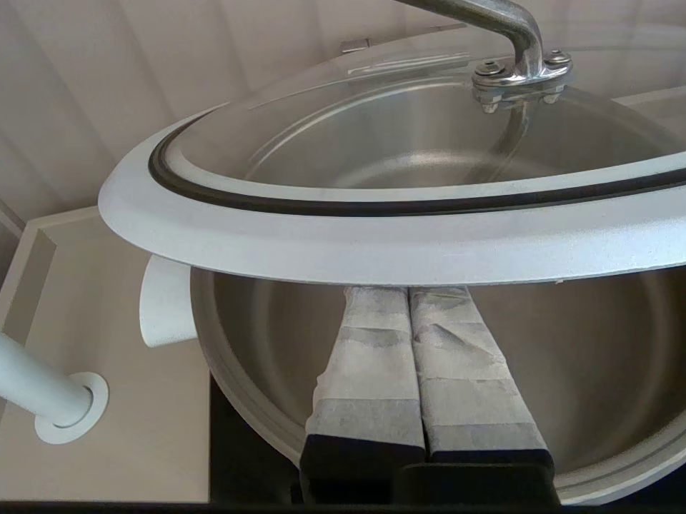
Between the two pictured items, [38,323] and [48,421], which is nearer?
[48,421]

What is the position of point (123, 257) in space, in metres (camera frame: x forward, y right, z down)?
(0.463, -0.212, 0.000)

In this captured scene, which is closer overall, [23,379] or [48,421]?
[23,379]

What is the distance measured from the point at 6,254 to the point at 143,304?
283mm

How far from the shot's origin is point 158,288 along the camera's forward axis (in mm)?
303

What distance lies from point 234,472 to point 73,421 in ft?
0.455

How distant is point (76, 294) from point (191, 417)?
185 mm

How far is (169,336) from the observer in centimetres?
29.0

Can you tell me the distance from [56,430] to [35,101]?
0.276 meters

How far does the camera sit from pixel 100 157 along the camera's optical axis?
46.3 centimetres

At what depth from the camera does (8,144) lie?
439 millimetres

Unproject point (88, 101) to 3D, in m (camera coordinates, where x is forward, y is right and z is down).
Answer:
(0.419, -0.223, -0.137)

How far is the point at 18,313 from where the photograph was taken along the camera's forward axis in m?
0.420

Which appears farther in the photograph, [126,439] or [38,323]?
[38,323]

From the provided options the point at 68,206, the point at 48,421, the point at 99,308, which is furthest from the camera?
the point at 68,206

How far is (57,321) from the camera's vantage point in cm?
42.8

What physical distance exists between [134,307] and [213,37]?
243mm

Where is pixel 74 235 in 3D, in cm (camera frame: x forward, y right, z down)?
(47.9, -26.9, -2.1)

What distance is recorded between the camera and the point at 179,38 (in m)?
0.392

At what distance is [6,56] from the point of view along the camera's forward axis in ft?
1.255

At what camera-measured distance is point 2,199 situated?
18.91 inches

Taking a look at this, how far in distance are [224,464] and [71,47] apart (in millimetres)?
347

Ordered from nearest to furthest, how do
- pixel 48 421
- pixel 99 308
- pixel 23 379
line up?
pixel 23 379, pixel 48 421, pixel 99 308
